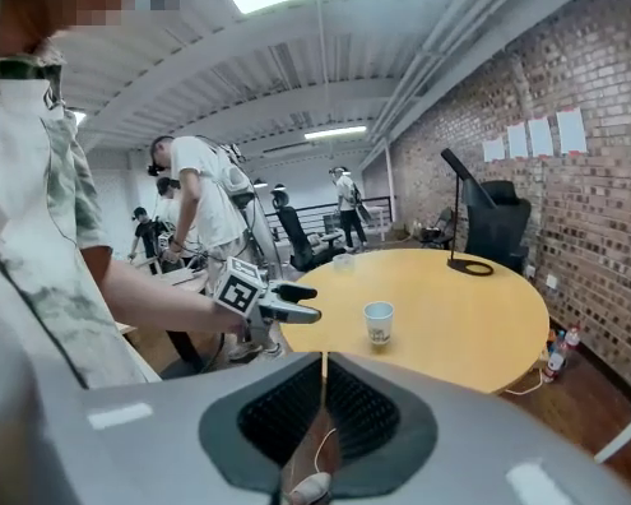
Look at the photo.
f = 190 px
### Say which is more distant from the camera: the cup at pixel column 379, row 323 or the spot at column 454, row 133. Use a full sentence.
Measured from the camera, the farther of the cup at pixel column 379, row 323 and the spot at column 454, row 133 is the spot at column 454, row 133.

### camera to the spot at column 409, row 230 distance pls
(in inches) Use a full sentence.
The camera sees the spot at column 409, row 230 at a depth of 151.0in.

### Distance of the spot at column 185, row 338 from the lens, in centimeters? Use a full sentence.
In camera coordinates, the spot at column 185, row 338 has a depth of 110.2cm.

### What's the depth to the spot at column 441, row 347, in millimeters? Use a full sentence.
The z-distance from the camera to the spot at column 441, row 347 is 361mm.

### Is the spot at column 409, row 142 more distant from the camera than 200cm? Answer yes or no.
Yes

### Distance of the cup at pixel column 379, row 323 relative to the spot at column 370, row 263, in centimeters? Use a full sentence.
The actual distance between the spot at column 370, row 263 and the cup at pixel column 379, row 323 is close to 59.3cm.

